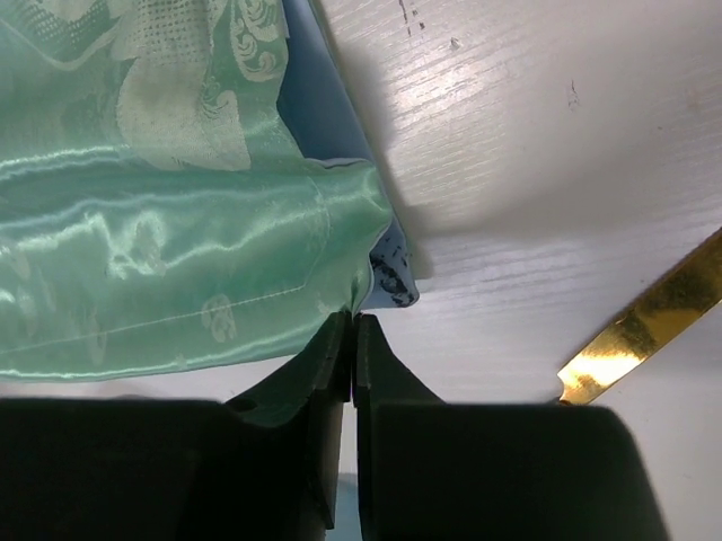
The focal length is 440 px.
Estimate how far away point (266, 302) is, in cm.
19.6
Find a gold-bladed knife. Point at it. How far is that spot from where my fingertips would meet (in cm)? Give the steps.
Where the fingertips would meet: at (353, 324), depth ≈ 14.9 cm
Gold-bladed knife: at (688, 292), depth ≈ 13.5 cm
Ahead = object depth - fingertip depth = 13.5 - 14.9 = -1.4 cm
Right of the fingertips ≈ 10.3 cm
Down from the fingertips ≈ -1.1 cm
Distance = sqrt(ahead^2 + right^2 + down^2) = sqrt((-1.4)^2 + 10.3^2 + (-1.1)^2) = 10.5 cm
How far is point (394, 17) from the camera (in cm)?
13.2
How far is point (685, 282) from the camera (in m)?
0.134
